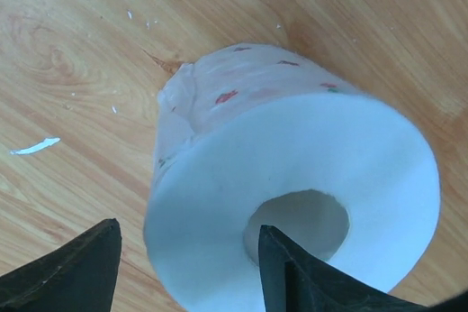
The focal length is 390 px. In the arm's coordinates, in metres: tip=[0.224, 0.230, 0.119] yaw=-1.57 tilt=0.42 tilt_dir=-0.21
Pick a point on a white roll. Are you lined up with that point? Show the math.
White roll: at (287, 153)
Going straight down, the gripper lands at: (187, 230)
Gap right in the picture ≈ 0.033 m
Gap up in the picture ≈ 0.035 m
Picture right, in the arm's axes = (cos(yaw), sin(yaw)) = (cos(-1.57), sin(-1.57)) = (0.001, -1.000)
Picture up, in the arm's axes = (-sin(yaw), cos(yaw)) = (1.000, 0.001)
Move = gap right · picture right + gap up · picture up = 0.033 · (0.001, -1.000) + 0.035 · (1.000, 0.001) = (0.035, -0.033) m
Target = tip + move = (0.224, 0.230) + (0.035, -0.033) = (0.259, 0.197) m
Distance to move = √(0.035² + (-0.033)²) = 0.048 m
Lined up (within 0.02 m)? 0.048 ≥ 0.02, so no
